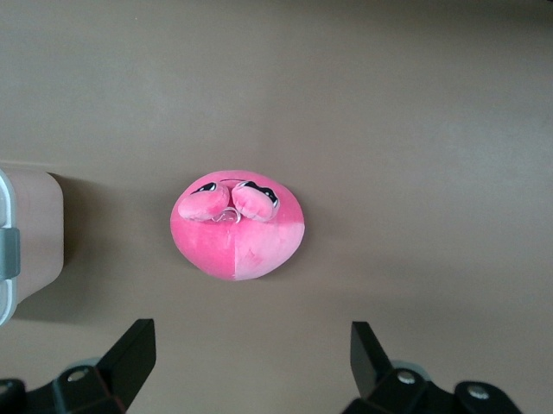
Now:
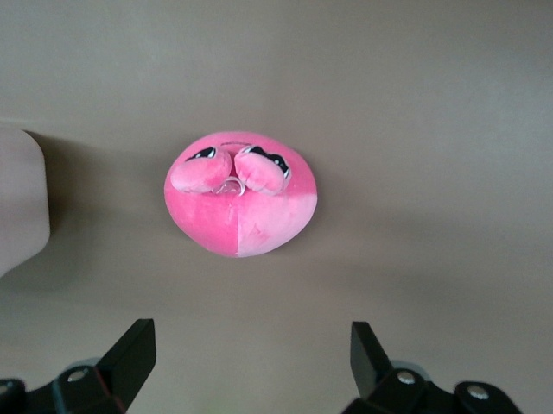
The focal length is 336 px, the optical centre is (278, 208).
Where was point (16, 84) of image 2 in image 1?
[44, 133]
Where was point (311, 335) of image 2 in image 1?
[304, 357]
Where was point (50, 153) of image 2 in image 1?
[69, 191]
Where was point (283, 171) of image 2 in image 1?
[273, 201]
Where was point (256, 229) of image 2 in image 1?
[250, 253]
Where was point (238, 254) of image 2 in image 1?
[235, 276]
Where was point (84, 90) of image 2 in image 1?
[102, 137]
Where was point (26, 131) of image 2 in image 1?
[49, 173]
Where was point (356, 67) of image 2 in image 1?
[334, 115]
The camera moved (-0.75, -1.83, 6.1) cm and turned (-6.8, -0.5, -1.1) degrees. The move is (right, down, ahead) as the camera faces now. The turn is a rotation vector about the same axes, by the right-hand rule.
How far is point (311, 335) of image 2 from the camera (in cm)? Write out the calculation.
Same point in image 1: (304, 357)
Lens distortion: small
Without the rotation = (304, 357) rotated by (6.8, 0.5, 1.1) degrees = (303, 312)
Disparity in y = 312 − 335 = -23 px
Pixels from centre = 312 − 208 = 104 px
Depth = (focal length × move down − pixels from centre × move ahead) ÷ disparity = (336 × (-1.83) − 104 × 6.1) ÷ (-23) = (-614.88 − 634.4) ÷ (-23) = -1249.28 ÷ (-23) = 54.3 cm
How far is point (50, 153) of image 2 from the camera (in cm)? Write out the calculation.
Same point in image 1: (69, 191)
Lens distortion: small
Without the rotation = (69, 191) rotated by (6.8, 0.5, 1.1) degrees = (71, 147)
Disparity in x = 71 − 50 = 21 px
Pixels from centre = 71 − 278 = -207 px
Depth = (focal length × move right − pixels from centre × move ahead) ÷ disparity = (336 × (-0.75) − (-207) × 6.1) ÷ 21 = (-252 − (-1262.7)) ÷ 21 = 1010.7 ÷ 21 = 48.1 cm
